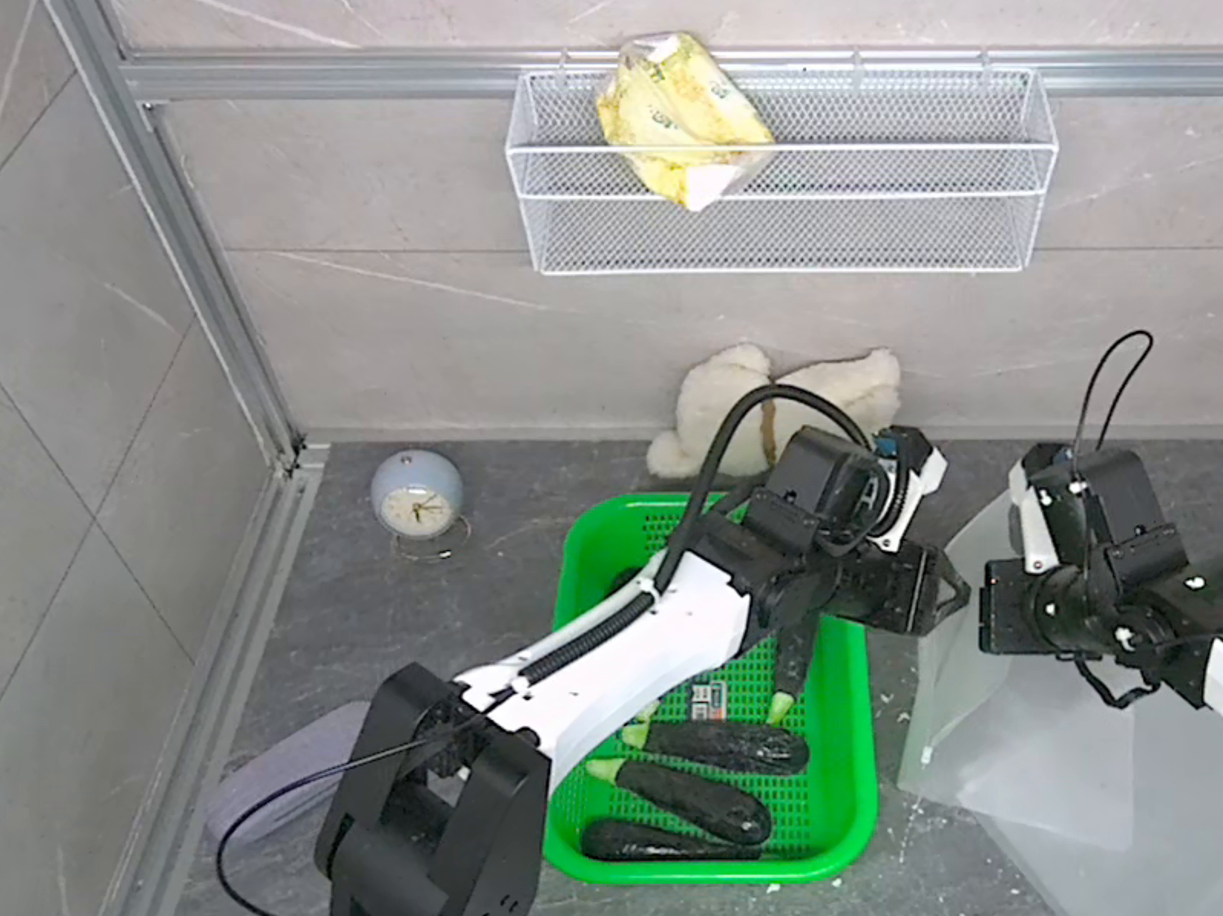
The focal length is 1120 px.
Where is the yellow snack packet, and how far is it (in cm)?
(668, 101), 88.0 cm
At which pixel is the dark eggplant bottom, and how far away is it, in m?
(618, 838), 0.891 m
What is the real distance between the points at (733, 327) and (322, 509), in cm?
47.1
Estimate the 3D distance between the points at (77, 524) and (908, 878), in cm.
74.7
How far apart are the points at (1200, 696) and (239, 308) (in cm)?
97.5
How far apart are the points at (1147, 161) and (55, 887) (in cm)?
111.8
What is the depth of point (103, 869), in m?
0.968
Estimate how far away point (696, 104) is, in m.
0.891
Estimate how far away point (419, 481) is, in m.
1.087
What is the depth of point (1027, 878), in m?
0.911
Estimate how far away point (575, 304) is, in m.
1.140
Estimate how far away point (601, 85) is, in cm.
87.5
